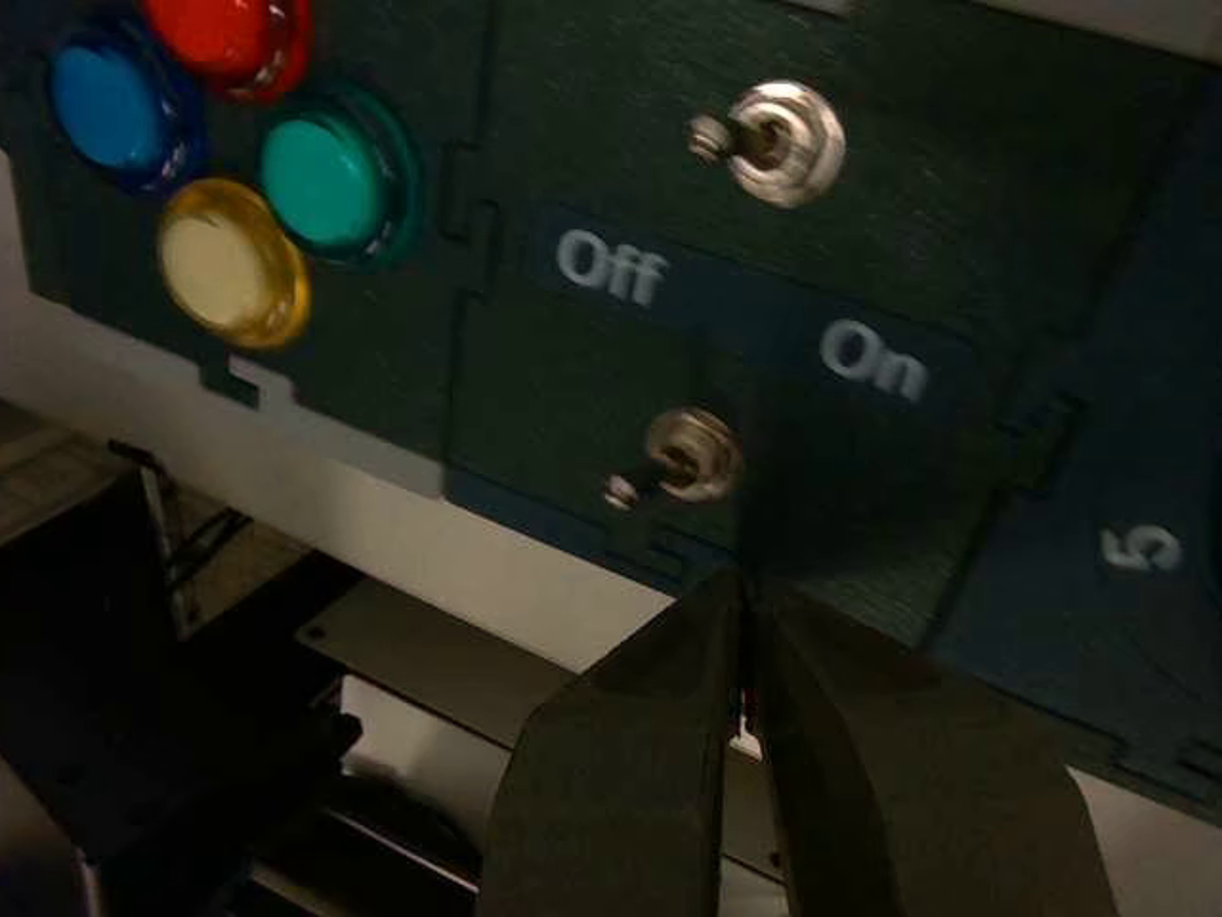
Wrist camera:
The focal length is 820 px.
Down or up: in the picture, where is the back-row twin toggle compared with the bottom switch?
up
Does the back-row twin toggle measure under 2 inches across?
yes
